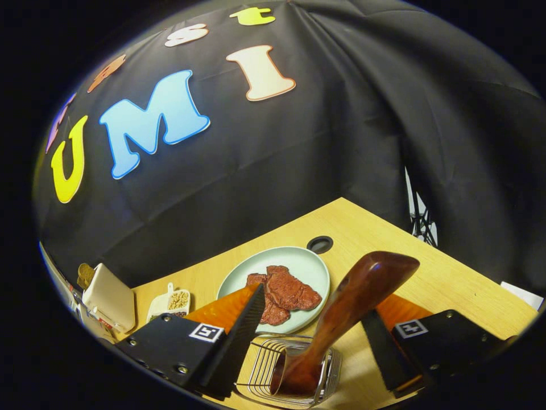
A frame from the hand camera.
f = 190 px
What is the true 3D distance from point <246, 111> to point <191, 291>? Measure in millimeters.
557 mm
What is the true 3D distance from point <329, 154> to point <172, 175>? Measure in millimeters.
484 mm
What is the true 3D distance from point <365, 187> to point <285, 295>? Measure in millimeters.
474 mm
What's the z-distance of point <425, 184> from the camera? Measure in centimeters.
42.3 cm
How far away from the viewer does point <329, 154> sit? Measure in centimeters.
53.1 cm
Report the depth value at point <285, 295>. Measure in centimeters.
23.2 cm
